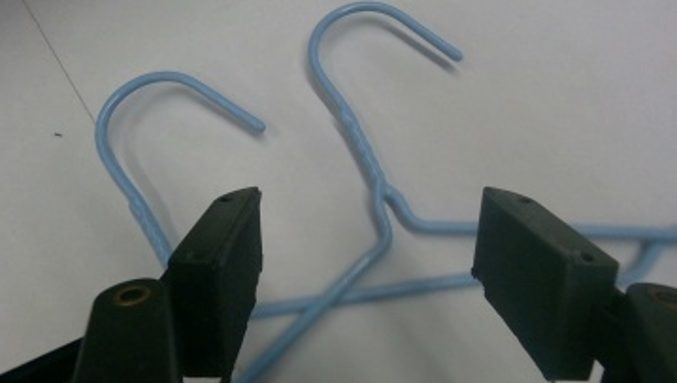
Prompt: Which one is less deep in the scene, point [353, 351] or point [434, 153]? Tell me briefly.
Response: Point [353, 351] is nearer.

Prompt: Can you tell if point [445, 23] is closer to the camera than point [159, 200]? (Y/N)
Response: N

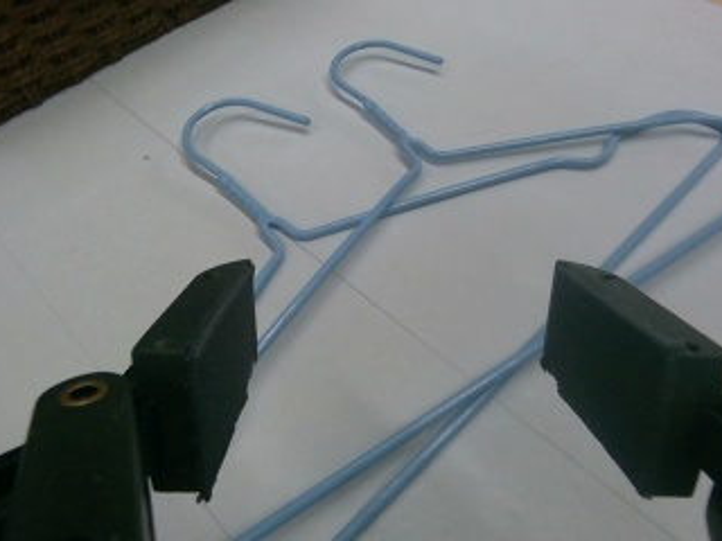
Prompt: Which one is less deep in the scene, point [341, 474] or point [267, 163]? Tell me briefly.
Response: Point [341, 474] is nearer.

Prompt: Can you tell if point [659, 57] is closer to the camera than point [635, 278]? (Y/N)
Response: N

